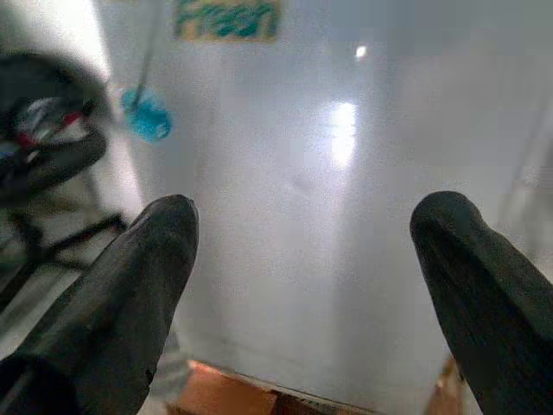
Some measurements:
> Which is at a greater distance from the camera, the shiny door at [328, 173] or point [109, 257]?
the shiny door at [328, 173]
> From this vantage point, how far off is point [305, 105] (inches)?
13.2 in
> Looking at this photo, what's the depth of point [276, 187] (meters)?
0.395 m
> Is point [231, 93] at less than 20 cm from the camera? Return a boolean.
false
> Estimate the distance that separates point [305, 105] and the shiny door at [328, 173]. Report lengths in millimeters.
75 mm
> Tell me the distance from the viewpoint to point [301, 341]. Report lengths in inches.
20.8 in
